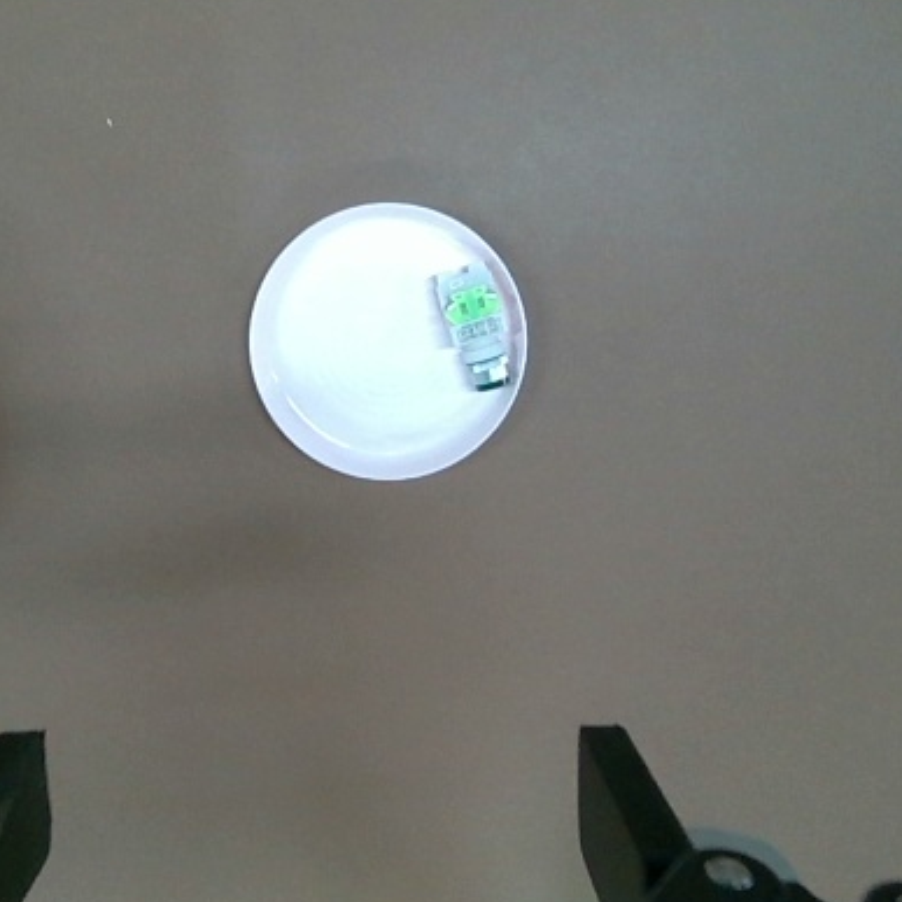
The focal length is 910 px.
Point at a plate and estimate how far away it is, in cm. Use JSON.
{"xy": [355, 360], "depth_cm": 61.2}
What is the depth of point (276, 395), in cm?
61.1
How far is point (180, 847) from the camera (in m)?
0.683
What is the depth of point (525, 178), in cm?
59.5
